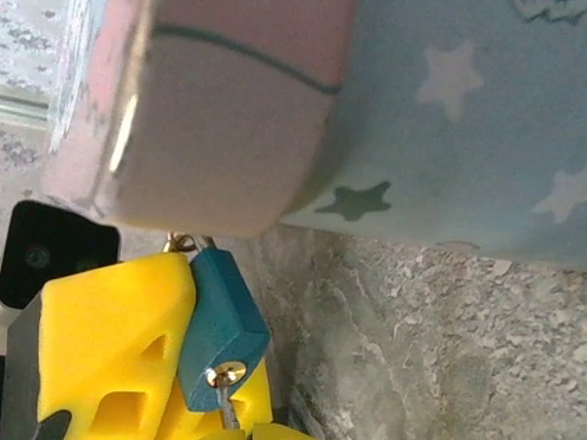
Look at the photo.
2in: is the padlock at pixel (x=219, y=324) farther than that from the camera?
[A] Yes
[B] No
[A]
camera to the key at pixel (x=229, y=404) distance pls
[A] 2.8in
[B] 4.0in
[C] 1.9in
[B]
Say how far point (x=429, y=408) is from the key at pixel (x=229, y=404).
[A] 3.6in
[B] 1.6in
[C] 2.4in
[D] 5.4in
[B]
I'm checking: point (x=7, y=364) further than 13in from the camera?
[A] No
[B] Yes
[A]
